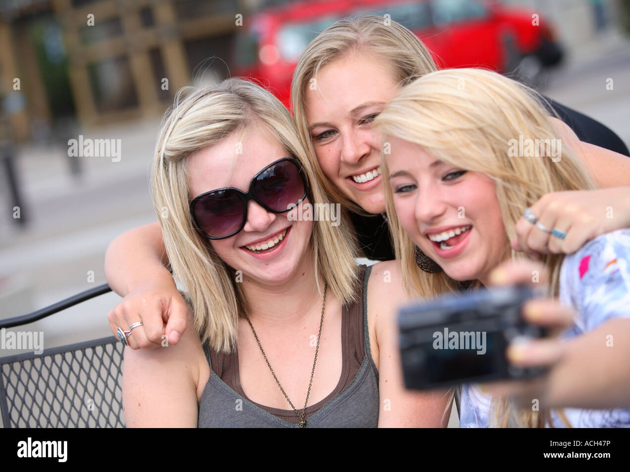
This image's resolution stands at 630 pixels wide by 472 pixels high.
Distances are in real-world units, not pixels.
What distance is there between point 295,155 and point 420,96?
654 mm

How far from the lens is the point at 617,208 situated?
1.49 m

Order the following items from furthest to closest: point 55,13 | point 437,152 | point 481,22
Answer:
point 55,13
point 481,22
point 437,152

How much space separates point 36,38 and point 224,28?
9266 mm

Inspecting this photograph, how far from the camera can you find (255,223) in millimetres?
2140

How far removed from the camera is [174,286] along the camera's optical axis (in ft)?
7.35

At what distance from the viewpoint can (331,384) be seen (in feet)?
7.21

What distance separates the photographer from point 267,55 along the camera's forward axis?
11889mm

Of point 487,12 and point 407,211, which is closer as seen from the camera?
point 407,211

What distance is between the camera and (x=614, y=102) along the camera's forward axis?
10.6 m

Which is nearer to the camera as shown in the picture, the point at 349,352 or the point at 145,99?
the point at 349,352

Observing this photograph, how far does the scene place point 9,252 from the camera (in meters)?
9.20

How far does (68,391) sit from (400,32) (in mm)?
3057

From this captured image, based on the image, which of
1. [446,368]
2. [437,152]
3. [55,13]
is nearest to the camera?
[446,368]

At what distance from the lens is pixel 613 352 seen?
3.84 feet

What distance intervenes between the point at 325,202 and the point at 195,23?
2349 centimetres

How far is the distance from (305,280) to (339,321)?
20 centimetres

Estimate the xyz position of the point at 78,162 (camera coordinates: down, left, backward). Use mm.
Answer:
(-1783, 5739, -15434)

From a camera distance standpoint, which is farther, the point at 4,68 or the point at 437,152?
the point at 4,68

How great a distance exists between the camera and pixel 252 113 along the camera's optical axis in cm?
226

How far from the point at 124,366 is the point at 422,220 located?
47.8 inches

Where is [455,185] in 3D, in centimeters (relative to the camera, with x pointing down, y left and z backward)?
(-13, -37, -168)

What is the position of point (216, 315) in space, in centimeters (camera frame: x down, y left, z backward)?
(29, 36, -231)
